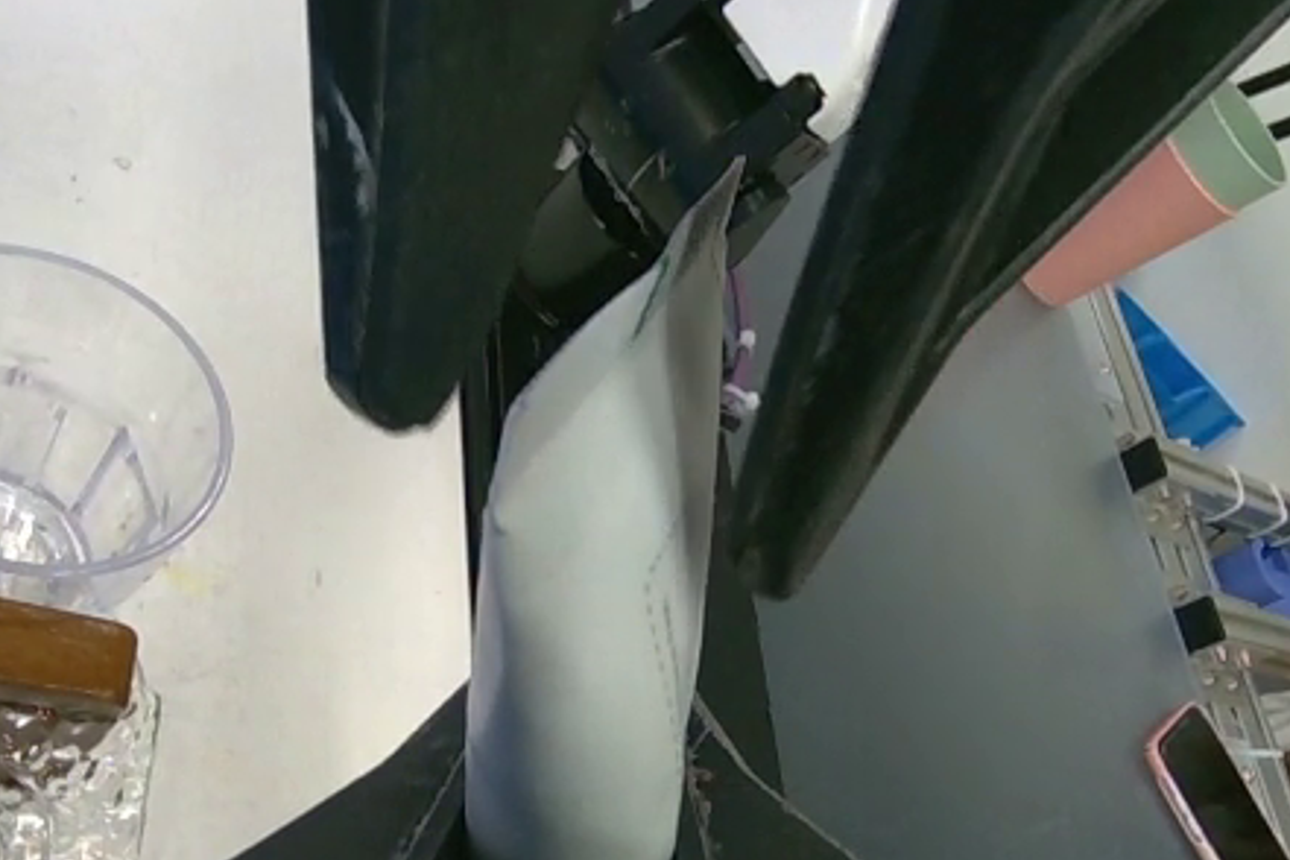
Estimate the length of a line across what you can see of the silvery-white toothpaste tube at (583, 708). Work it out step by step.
Real size ≈ 1.6 cm
Edge pixels: (470, 701), (689, 716)
Apparent size = √((689 - 470)² + (716 - 701)²) = 220 px
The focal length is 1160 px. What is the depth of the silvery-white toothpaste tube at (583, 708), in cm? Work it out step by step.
Distance from the camera = focal length × real size / apparent size = 1160 × 1.6 / 220 = 8.4 cm
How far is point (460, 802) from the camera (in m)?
0.098
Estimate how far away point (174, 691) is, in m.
0.333
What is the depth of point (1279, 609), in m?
0.823
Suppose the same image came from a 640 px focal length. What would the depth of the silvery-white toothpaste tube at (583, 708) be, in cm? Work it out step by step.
Distance from the camera = focal length × real size / apparent size = 640 × 1.6 / 220 = 4.7 cm
